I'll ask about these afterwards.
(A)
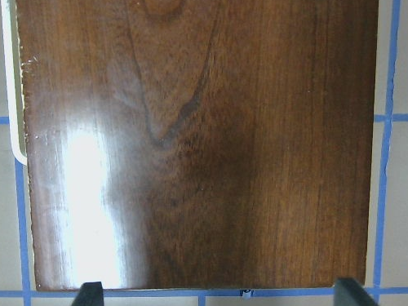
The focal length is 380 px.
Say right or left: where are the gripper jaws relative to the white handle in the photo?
right
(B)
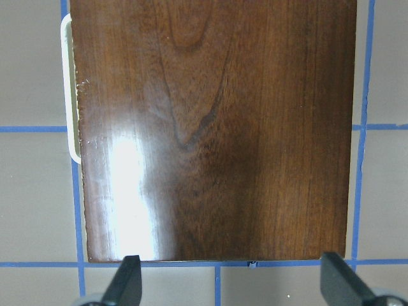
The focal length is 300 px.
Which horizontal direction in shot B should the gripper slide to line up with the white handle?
left
